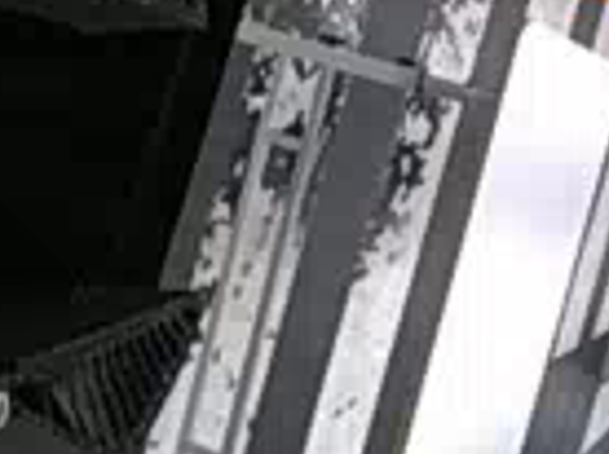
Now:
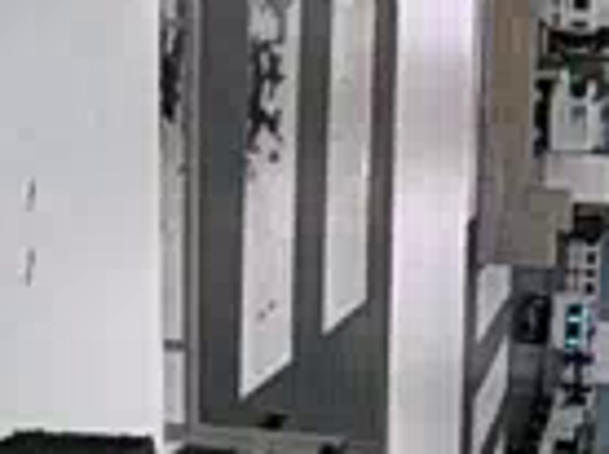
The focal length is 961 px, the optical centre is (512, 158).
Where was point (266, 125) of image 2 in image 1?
[392, 226]
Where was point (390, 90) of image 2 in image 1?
[437, 315]
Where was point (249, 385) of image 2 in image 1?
out of view
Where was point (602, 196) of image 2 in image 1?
out of view
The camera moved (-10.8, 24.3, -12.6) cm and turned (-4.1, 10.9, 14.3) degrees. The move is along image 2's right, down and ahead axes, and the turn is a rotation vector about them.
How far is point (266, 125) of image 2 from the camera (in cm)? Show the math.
Same point in image 1: (392, 226)
Lens distortion: small
Corrected for the turn = (392, 226) rotated by (4.1, -10.9, -14.3) degrees = (215, 211)
Disparity in y = 211 - 125 = 86 px
Pixels from centre = 211 - 158 = 53 px
Depth = (focal length * move down - pixels from centre * move ahead) / disparity = (961 * 24.3 - 53 * (-12.6)) / 86 = (23352.3 - (-667.8)) / 86 = 24020.1 / 86 = 279.3 cm
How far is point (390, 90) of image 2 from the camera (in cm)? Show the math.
Same point in image 1: (437, 315)
Lens distortion: small
Corrected for the turn = (437, 315) rotated by (4.1, -10.9, -14.3) degrees = (286, 286)
Disparity in y = 286 - 90 = 196 px
Pixels from centre = 286 - 158 = 128 px
Depth = (focal length * move down - pixels from centre * move ahead) / disparity = (961 * 24.3 - 128 * (-12.6)) / 196 = (23352.3 - (-1612.8)) / 196 = 24965.1 / 196 = 127.4 cm
